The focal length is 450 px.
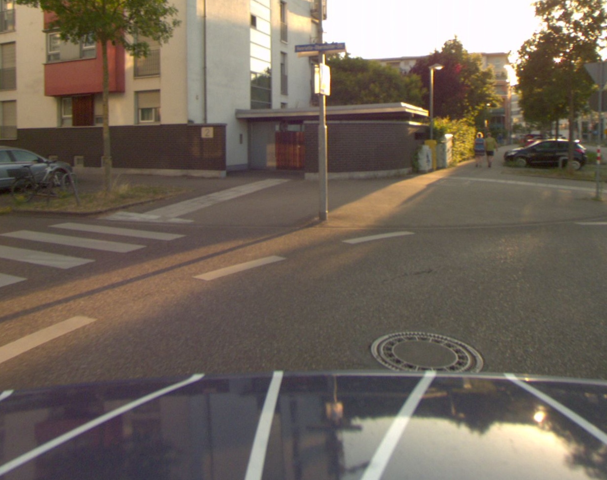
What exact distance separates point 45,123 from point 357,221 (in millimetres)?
18083

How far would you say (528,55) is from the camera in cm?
1669

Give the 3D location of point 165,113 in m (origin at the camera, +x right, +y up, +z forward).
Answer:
(-5.33, 4.79, 16.36)

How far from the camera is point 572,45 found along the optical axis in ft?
51.4

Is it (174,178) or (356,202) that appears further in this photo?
(174,178)

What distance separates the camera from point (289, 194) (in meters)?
13.0

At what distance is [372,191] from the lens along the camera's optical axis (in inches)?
542

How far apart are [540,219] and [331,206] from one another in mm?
4764

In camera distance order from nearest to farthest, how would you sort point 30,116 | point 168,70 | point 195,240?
point 195,240
point 168,70
point 30,116

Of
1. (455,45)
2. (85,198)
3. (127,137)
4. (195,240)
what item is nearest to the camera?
(195,240)

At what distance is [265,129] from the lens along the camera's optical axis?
19.9m

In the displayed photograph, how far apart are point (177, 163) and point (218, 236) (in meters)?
9.02

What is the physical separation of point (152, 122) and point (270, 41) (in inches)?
318

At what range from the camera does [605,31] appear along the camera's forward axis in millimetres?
15234

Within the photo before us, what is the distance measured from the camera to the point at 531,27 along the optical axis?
17320mm

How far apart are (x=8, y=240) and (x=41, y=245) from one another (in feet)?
3.26

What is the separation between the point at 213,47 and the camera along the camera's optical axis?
665 inches

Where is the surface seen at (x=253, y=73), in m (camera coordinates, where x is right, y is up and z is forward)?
(-2.41, 7.73, 19.91)

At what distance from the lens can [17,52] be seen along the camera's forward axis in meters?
18.9

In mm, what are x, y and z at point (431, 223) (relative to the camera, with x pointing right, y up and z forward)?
(2721, 410, 10048)

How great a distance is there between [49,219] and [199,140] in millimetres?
7210

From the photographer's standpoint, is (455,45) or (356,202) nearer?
(356,202)

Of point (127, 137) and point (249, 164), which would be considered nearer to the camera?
point (127, 137)
